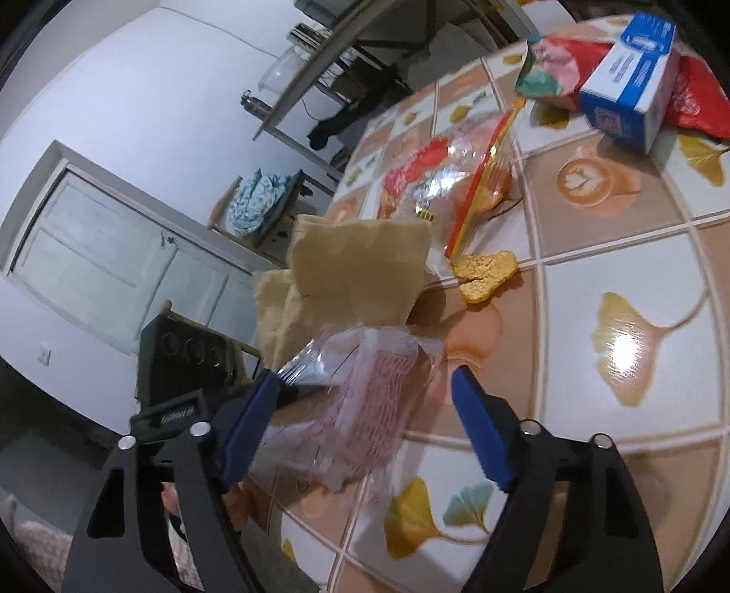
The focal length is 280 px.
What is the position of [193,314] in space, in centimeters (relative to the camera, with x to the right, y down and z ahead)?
(-103.6, 8.4, 149.8)

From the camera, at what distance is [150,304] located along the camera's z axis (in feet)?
4.325

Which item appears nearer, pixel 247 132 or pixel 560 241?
pixel 560 241

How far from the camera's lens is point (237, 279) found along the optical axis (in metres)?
1.703

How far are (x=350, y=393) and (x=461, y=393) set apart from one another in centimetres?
6.1

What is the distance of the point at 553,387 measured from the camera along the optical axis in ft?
0.333

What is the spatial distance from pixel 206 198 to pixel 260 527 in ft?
5.469

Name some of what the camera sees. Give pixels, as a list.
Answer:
- red pouch (698, 101)
- blue-and-white box (634, 91)

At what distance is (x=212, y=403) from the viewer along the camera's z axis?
12.7 cm

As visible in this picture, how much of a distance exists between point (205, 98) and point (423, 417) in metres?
2.179

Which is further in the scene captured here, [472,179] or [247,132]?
[247,132]

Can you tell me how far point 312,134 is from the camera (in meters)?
1.178

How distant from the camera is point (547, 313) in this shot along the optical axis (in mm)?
120

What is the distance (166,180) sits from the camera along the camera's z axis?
1244 millimetres

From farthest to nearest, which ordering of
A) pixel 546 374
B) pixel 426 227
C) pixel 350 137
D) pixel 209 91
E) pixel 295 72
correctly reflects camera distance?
pixel 209 91
pixel 350 137
pixel 295 72
pixel 426 227
pixel 546 374

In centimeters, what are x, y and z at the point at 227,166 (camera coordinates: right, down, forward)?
(-82.1, -82.5, 143.3)

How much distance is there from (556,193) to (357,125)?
122.4 centimetres

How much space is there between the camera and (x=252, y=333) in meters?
1.732
